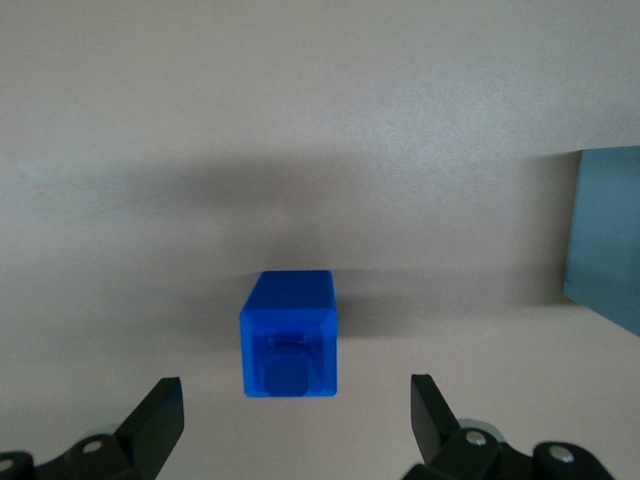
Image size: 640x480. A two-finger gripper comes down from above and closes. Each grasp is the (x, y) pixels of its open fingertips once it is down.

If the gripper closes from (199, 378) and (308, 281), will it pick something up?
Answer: No

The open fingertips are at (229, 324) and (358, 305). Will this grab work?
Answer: Yes

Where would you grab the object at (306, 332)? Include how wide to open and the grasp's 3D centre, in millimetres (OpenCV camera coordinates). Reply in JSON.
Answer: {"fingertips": [[229, 332], [358, 333]], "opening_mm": 67, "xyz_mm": [-16, 48, 200]}

